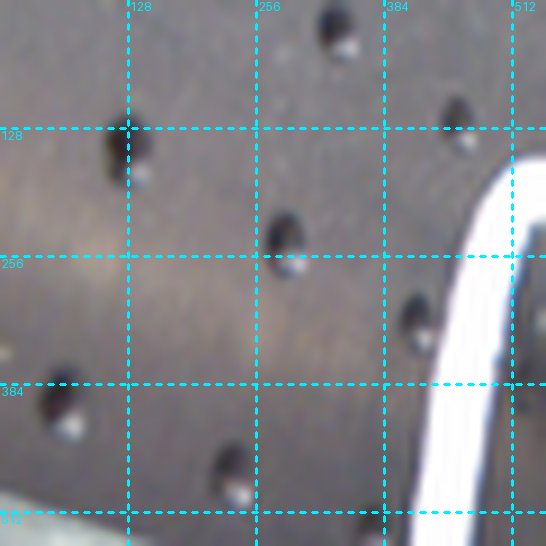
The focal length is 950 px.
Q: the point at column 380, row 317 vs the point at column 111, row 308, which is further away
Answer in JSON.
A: {"value": "point at column 380, row 317"}
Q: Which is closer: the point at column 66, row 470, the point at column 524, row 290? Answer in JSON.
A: {"value": "point at column 66, row 470"}
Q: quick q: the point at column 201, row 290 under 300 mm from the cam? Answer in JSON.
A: {"value": true}
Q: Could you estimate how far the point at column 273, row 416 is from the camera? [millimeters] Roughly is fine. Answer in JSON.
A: {"value_mm": 125}
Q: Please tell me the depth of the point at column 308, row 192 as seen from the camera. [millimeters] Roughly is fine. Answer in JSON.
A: {"value_mm": 129}
